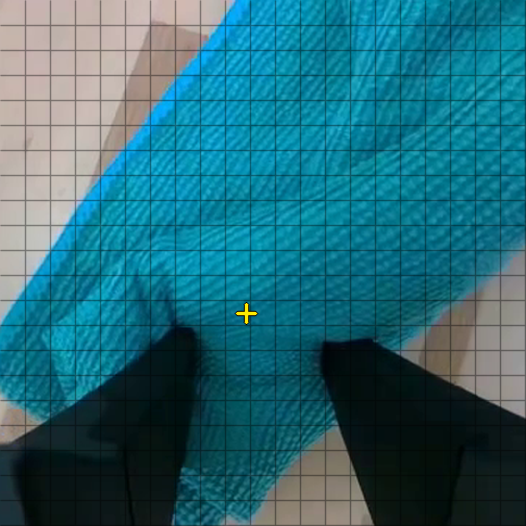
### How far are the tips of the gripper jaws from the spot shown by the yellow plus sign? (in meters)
0.021 metres

